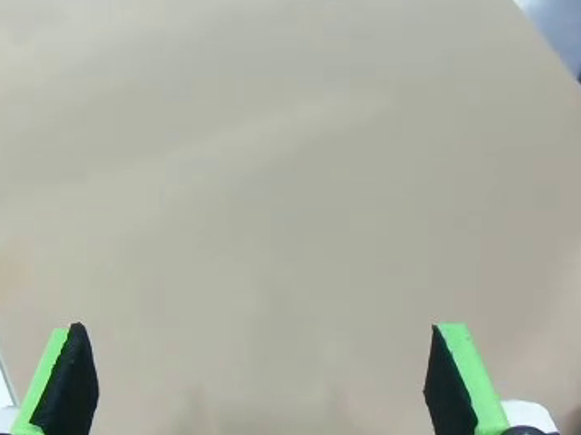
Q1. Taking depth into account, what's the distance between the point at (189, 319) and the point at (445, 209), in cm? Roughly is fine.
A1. 23 centimeters

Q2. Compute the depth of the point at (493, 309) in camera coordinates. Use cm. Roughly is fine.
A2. 46 centimeters

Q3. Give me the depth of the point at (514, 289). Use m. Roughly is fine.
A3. 0.47 meters

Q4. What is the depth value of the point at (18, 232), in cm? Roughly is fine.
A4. 47 centimeters

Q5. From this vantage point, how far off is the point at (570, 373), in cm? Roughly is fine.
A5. 45 centimeters

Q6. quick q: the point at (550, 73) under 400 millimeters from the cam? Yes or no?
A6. No

